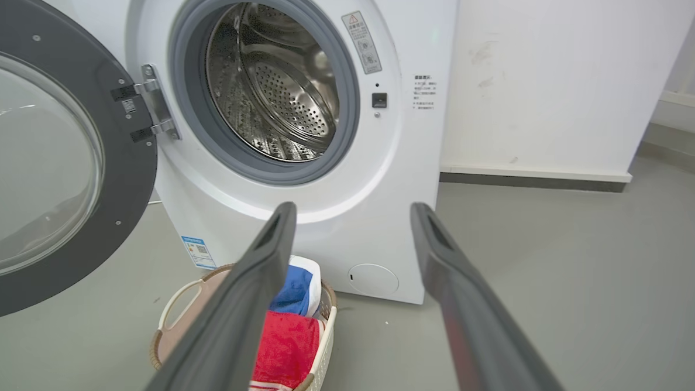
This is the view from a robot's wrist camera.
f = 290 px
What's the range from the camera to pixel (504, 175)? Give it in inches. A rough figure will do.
Depth: 41 inches.
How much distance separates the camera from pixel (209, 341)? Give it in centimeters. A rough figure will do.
About 6 centimeters.
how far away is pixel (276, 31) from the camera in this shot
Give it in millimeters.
About 767 millimeters.
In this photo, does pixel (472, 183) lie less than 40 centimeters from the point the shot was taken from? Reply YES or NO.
NO
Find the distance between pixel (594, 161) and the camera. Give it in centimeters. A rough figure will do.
Approximately 95 centimeters.
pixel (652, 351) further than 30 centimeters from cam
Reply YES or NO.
YES
